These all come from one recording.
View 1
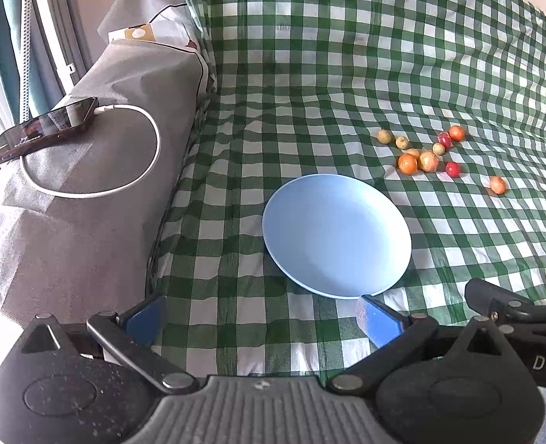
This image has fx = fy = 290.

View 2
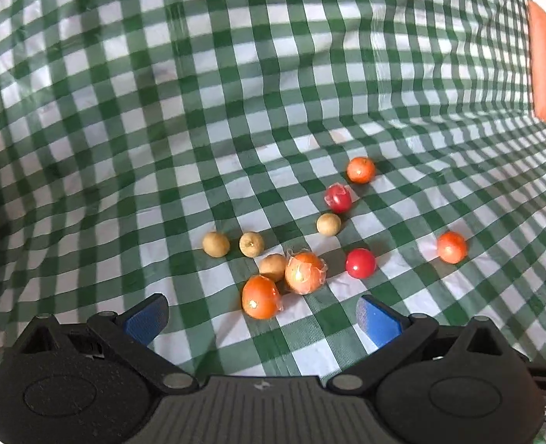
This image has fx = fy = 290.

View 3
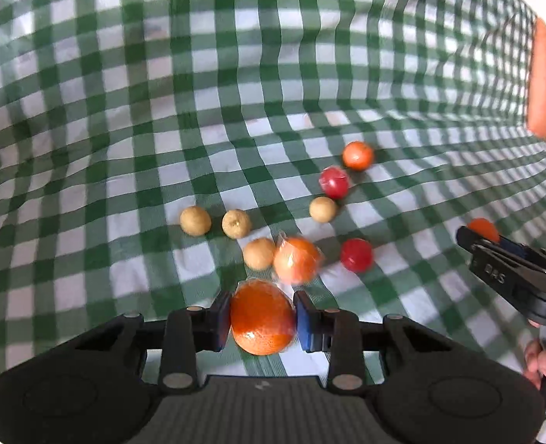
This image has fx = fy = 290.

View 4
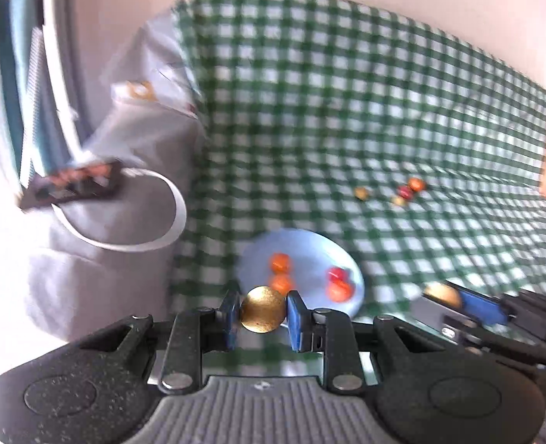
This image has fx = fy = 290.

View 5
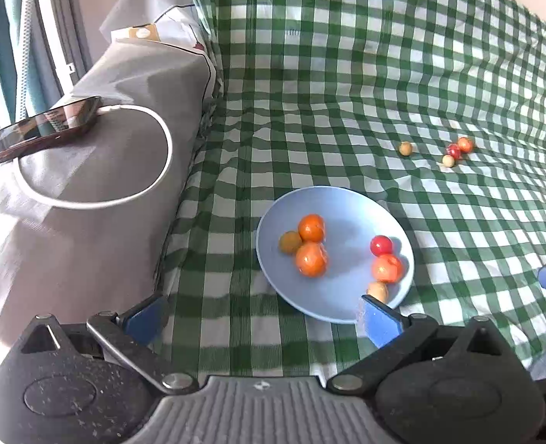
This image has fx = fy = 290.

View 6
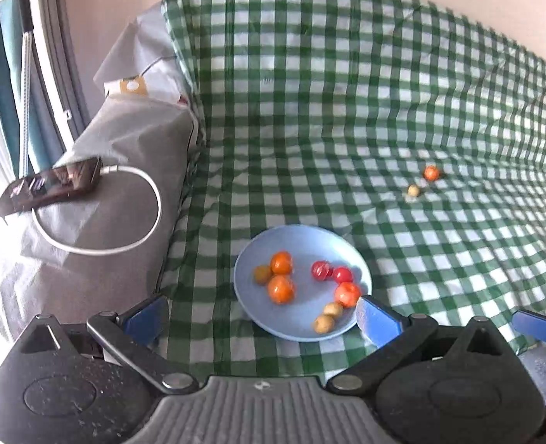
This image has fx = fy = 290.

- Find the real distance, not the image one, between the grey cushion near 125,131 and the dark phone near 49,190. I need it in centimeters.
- 16.4 cm
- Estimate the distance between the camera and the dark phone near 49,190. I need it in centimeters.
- 26.3 cm
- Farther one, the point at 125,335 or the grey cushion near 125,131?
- The grey cushion near 125,131
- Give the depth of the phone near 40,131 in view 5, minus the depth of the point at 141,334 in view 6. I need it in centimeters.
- 10.2 cm
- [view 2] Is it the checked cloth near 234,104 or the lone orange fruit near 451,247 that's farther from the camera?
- The checked cloth
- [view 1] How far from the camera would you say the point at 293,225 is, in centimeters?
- 36.7 cm
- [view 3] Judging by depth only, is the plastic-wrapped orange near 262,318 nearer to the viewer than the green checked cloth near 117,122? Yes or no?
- Yes
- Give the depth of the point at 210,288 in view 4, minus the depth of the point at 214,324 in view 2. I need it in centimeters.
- 17.7 cm
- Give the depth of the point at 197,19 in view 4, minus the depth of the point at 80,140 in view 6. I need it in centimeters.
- 19.2 cm
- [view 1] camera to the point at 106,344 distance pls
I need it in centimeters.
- 7.0 cm
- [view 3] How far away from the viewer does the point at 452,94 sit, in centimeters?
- 46.0 cm
